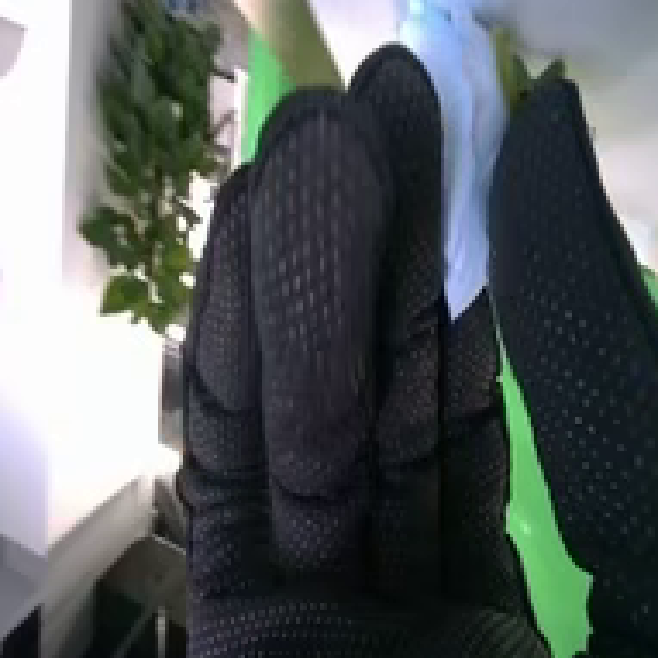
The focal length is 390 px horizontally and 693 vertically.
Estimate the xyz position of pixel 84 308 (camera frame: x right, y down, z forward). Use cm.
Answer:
(-166.4, -7.7, 276.3)

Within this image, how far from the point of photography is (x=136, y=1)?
2.646 m

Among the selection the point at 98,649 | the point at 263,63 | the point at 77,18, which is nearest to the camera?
the point at 263,63

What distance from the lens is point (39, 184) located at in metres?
2.470

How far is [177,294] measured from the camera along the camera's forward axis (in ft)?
9.656

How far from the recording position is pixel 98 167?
105.98 inches

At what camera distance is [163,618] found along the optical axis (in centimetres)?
263.3

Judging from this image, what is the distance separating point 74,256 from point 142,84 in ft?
2.544

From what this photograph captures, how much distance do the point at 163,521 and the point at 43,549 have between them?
1207mm

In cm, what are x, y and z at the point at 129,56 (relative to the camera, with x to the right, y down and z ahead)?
(-129.2, -99.4, 263.4)

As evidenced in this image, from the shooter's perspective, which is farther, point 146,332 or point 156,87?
point 146,332

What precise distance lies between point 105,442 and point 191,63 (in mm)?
1765

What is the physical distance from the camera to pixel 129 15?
266.9cm

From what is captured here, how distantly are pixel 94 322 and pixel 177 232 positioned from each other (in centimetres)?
66.6

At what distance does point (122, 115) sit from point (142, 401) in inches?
58.25

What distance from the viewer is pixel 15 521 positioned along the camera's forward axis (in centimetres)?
270.2

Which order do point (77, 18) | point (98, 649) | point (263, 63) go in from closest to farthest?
point (263, 63)
point (77, 18)
point (98, 649)

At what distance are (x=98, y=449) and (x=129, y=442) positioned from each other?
12.91 inches

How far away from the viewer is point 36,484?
2664 mm

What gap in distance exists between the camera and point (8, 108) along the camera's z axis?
2.428 m

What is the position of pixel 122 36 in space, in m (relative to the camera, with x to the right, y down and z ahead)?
(-1.363, -1.091, 2.691)

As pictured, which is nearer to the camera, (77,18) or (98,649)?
(77,18)

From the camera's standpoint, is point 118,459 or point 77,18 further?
point 118,459
